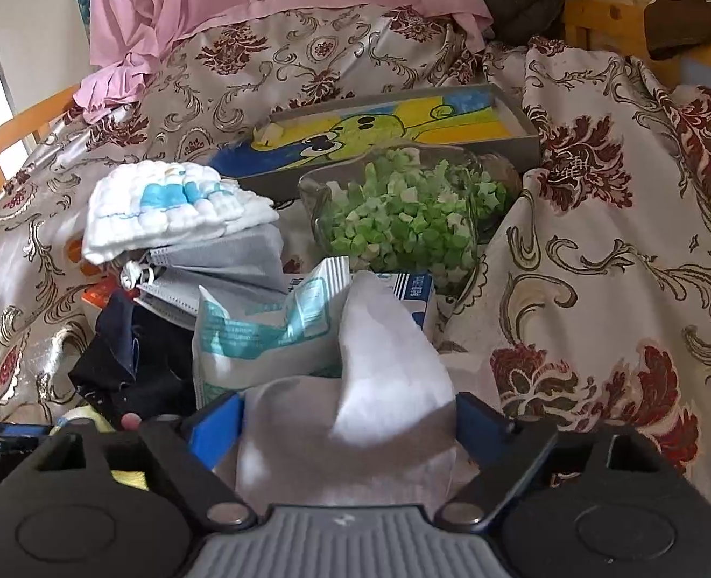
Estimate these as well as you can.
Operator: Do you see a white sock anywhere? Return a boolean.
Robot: true
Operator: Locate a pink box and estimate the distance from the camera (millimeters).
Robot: I don't see a pink box.
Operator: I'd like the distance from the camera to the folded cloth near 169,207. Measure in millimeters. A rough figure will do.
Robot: around 225 mm
